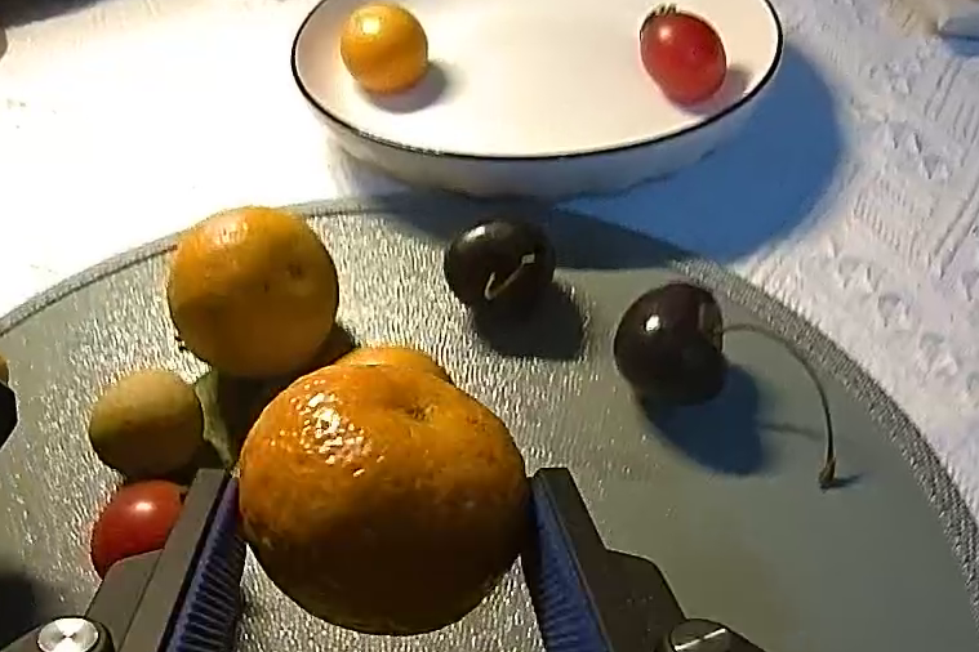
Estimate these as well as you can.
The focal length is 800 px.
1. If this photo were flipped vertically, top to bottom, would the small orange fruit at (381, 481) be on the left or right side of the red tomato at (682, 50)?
left
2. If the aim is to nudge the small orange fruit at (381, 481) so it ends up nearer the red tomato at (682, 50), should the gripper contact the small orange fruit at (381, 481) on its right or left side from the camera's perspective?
left
